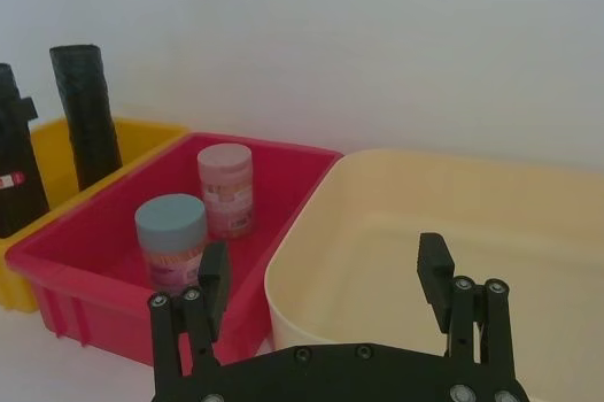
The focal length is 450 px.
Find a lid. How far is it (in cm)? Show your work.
Pixel: (170, 221)
Edges: (136, 227), (205, 220)
Apparent size = √((205 − 136)² + (227 − 220)²) = 69 px
Real size ≈ 4.6 cm
Distance from the camera = focal length × real size ÷ apparent size = 450 × 4.6 ÷ 69 = 30.0 cm
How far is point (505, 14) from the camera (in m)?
0.41
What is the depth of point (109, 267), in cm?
38.2
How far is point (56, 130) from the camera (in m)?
0.52
